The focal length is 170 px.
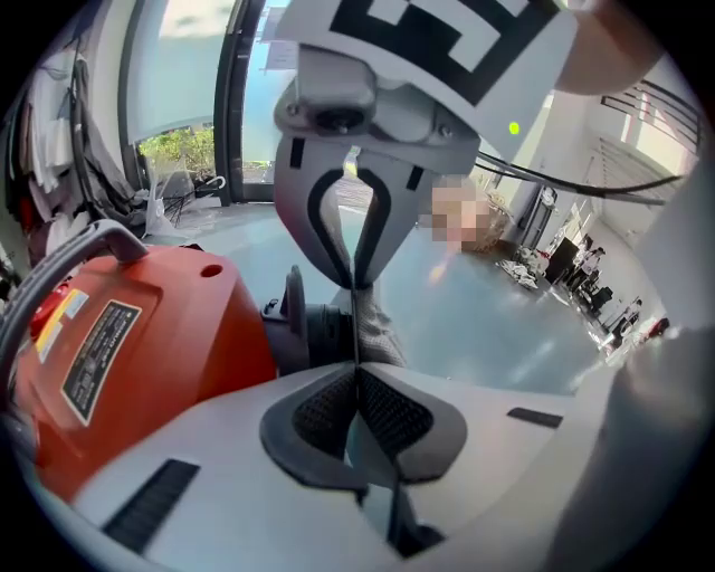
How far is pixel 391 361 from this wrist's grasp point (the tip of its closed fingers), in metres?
0.019

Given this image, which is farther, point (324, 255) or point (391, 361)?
point (324, 255)

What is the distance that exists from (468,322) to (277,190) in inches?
33.21

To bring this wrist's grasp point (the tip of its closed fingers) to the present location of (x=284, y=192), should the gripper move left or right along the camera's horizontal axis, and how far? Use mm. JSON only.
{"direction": "left", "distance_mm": 59}

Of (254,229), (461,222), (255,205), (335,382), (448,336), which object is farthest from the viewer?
(461,222)

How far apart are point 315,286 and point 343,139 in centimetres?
59.2

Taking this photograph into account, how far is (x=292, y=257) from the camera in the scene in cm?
73.8

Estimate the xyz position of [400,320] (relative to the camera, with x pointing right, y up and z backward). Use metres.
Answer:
(0.161, -0.137, -0.607)

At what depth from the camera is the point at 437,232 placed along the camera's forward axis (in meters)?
1.407

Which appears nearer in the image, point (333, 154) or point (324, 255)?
point (333, 154)

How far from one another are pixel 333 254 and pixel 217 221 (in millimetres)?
1139

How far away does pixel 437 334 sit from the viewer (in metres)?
0.597

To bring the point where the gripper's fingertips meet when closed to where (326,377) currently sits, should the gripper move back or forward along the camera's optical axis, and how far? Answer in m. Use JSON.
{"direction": "back", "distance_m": 0.025}

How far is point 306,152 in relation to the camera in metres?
0.087

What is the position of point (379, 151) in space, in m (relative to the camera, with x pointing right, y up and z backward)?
(0.013, 0.077, -0.084)

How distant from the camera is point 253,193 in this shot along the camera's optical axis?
1045 mm

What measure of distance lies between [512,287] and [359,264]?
1516mm

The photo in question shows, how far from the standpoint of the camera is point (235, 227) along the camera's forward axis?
2.698 feet

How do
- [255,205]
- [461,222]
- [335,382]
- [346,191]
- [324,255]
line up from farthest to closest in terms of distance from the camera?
[346,191] → [461,222] → [255,205] → [324,255] → [335,382]

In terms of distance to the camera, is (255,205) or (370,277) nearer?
(370,277)

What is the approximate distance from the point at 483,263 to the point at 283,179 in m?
1.569

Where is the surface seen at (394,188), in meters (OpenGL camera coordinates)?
(0.025, 0.063, -0.103)

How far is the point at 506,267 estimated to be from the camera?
1304 mm

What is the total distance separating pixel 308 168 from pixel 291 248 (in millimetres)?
754

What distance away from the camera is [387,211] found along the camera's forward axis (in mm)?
116

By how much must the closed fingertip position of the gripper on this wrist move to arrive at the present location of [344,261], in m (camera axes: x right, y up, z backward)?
(-0.019, 0.072, -0.037)

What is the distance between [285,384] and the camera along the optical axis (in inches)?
2.84
